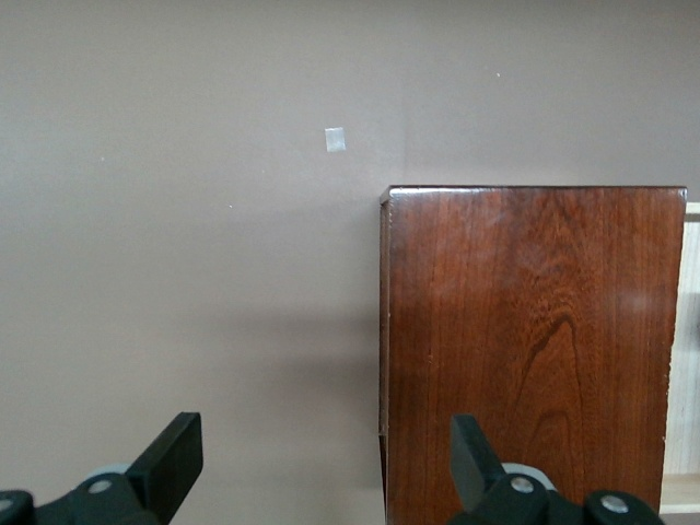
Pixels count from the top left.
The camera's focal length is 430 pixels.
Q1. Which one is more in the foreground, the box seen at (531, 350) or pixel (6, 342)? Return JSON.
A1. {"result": "box seen at (531, 350)"}

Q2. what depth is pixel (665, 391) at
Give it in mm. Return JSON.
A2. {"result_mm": 380}

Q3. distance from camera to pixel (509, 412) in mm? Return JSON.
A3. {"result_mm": 385}

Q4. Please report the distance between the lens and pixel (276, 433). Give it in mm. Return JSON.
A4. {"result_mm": 610}

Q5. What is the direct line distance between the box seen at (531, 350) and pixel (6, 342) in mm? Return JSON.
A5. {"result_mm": 691}

